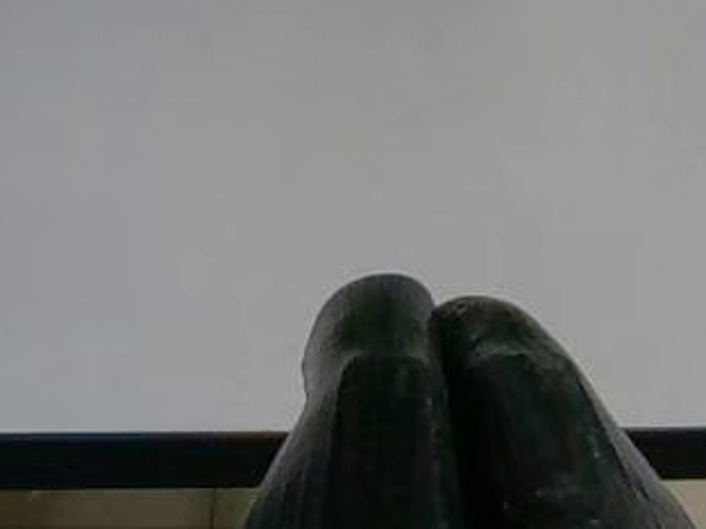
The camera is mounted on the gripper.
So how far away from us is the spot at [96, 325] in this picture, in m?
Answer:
approximately 0.203 m
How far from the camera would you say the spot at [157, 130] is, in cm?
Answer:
approximately 28.0 cm
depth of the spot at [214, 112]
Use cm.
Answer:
approximately 29.3 cm
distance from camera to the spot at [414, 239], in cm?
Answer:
approximately 24.1 cm
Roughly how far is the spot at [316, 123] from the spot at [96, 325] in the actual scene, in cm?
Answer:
approximately 11.6 cm
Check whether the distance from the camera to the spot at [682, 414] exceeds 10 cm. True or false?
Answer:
true
